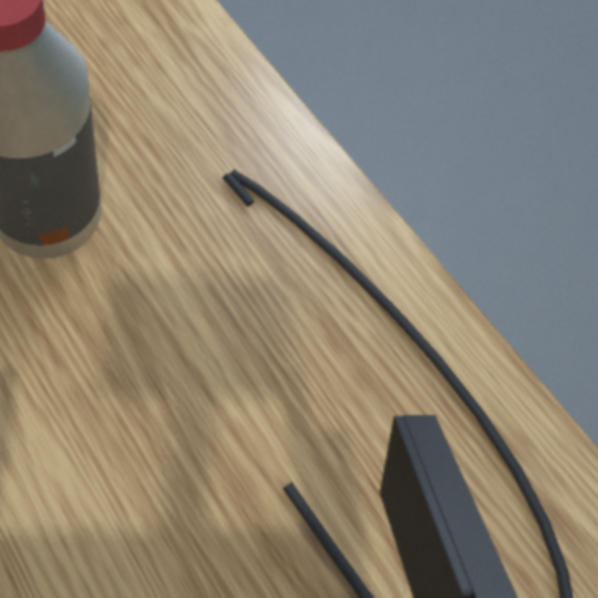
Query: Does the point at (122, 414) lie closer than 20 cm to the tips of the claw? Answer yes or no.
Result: no
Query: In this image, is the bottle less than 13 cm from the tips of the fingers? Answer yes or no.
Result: no
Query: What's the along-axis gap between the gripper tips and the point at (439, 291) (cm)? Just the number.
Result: 23.9
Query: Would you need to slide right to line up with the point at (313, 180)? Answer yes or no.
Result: yes
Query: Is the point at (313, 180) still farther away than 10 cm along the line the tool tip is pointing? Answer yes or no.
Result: yes
